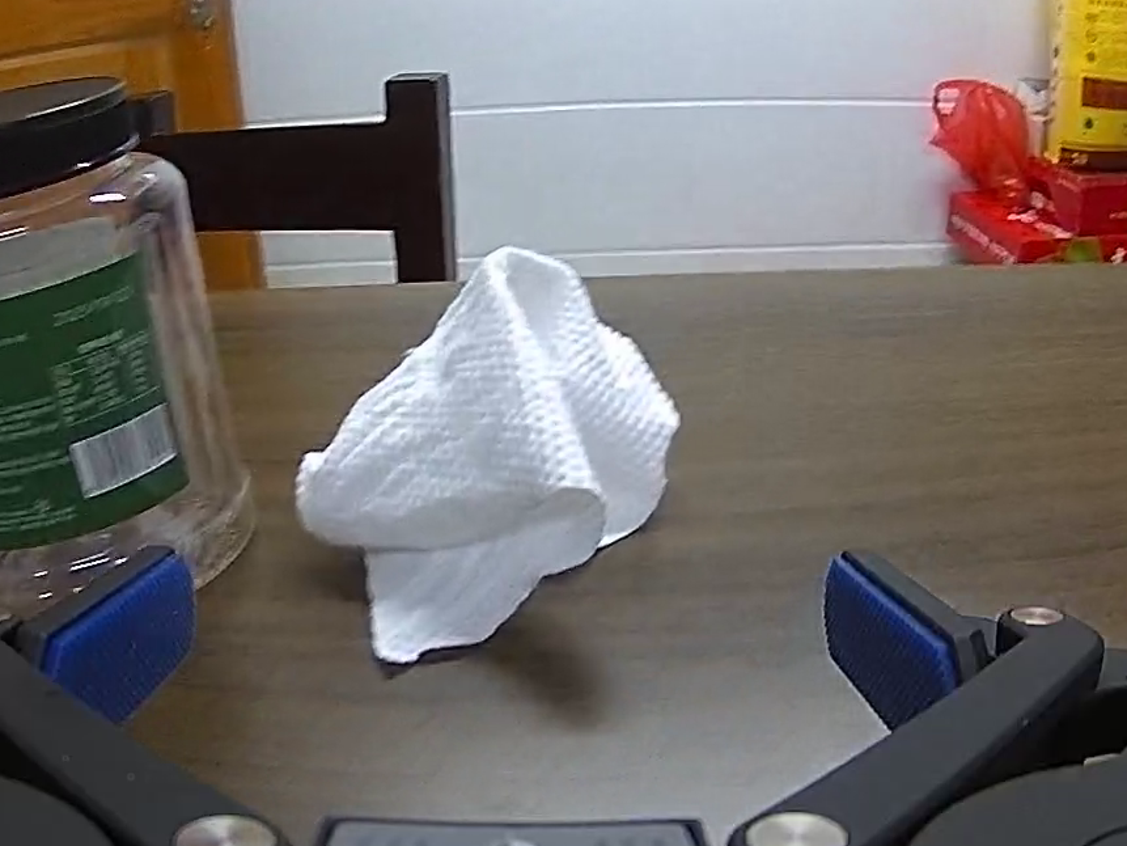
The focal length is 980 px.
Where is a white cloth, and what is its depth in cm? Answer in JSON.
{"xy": [509, 445], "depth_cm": 26.9}
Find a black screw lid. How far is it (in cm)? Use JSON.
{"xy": [1, 144], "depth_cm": 22.4}
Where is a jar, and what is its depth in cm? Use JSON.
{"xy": [16, 280], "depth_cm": 23.8}
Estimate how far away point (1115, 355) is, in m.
0.415
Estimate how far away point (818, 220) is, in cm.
189.3
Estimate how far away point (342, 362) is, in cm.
46.3
